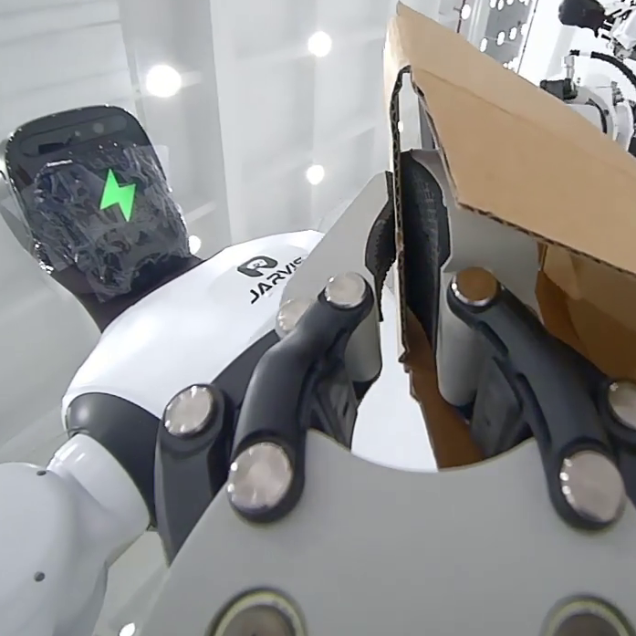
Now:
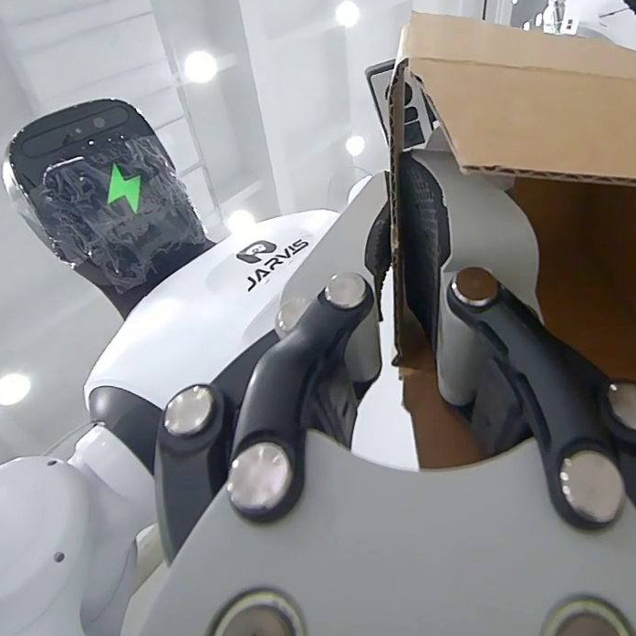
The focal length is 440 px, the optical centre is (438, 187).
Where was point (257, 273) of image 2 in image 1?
[260, 286]
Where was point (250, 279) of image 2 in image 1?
[253, 292]
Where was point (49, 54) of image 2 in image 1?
[4, 52]
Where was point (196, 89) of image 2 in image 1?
[156, 103]
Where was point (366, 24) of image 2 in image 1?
[337, 55]
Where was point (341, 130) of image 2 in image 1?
[302, 157]
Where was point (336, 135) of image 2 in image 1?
[296, 162]
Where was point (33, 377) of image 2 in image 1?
out of view
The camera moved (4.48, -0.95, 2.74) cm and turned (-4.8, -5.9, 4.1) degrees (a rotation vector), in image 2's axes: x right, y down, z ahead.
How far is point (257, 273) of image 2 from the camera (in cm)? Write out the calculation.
Same point in image 1: (260, 286)
Lens distortion: small
Corrected for the turn = (260, 286) rotated by (4.8, 5.9, -4.1) degrees = (319, 255)
Disparity in x = 319 − 257 = 62 px
Pixels from centre = 319 − 438 = -119 px
Depth = (focal length × move right − pixels from centre × move ahead) / disparity = (440 × 4.48 − (-119) × 2.74) / 62 = (1971.2 − (-326.06)) / 62 = 2297.26 / 62 = 37.1 cm
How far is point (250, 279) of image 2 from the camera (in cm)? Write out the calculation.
Same point in image 1: (253, 292)
Lens distortion: small
Corrected for the turn = (253, 292) rotated by (4.8, 5.9, -4.1) degrees = (313, 261)
Disparity in x = 313 − 250 = 63 px
Pixels from centre = 313 − 438 = -125 px
Depth = (focal length × move right − pixels from centre × move ahead) / disparity = (440 × 4.48 − (-125) × 2.74) / 63 = (1971.2 − (-342.5)) / 63 = 2313.7 / 63 = 36.7 cm
